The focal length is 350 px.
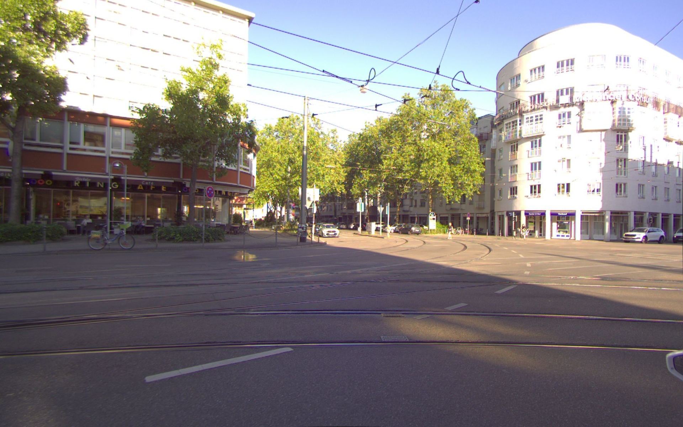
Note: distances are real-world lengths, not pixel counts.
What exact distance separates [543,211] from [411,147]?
1917 centimetres

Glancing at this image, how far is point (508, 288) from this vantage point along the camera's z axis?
7.76 meters

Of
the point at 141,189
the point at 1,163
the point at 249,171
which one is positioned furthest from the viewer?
the point at 249,171

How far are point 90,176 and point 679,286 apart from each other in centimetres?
2919

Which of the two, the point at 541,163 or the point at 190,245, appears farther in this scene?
the point at 541,163

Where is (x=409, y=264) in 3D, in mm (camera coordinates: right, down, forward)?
(2169, 1528, 11536)

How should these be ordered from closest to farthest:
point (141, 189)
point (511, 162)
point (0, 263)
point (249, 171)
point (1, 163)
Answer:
point (0, 263), point (1, 163), point (141, 189), point (249, 171), point (511, 162)

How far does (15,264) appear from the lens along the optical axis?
1029 cm

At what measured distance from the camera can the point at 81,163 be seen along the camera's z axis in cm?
2285

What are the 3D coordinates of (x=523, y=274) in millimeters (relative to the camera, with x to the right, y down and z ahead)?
(5040, 1590, 9856)

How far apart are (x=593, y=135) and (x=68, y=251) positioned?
5000 cm

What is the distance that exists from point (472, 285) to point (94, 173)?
25059 millimetres

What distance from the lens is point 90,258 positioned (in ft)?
38.7

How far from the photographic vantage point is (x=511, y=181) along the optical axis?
47.0m

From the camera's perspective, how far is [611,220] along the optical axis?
4511cm

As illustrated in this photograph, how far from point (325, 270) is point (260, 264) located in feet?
7.43

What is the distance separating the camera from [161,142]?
891 inches

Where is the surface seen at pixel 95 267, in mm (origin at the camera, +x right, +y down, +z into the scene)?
(-6951, 1363, 9786)

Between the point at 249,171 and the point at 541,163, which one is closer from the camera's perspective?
the point at 249,171

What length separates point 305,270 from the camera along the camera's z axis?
9842mm

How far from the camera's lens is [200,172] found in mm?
26373

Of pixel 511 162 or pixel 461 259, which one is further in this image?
pixel 511 162

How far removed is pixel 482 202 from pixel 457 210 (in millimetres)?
6129
